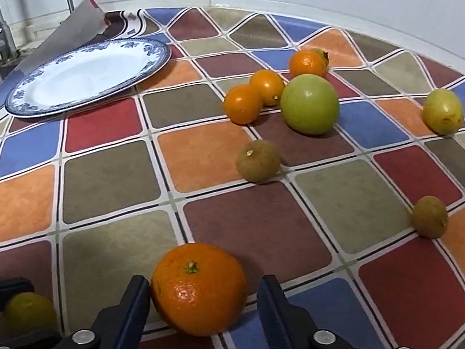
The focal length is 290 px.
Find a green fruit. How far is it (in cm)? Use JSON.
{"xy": [31, 311], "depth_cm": 10.7}
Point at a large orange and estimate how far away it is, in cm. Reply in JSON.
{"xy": [199, 288], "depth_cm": 10.6}
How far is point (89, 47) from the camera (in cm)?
36.6
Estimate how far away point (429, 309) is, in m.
0.116
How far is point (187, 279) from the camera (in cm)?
10.7
